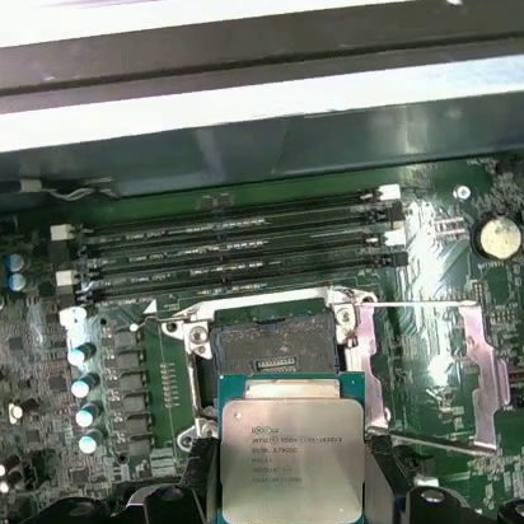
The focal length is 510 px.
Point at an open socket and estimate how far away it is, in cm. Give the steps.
Position in the image: (268, 352)
Endpoints: (213, 346), (335, 340)
Size in the image = √((335 - 213)² + (346 - 340)²) = 122 px
Real size ≈ 5.8 cm
Depth = focal length × real size / size in the image = 510 × 5.8 / 122 = 24.2 cm
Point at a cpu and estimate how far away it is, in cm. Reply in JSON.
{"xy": [293, 476], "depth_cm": 15.1}
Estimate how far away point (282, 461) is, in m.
0.151
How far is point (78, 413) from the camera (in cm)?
23.3
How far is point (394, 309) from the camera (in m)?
0.244
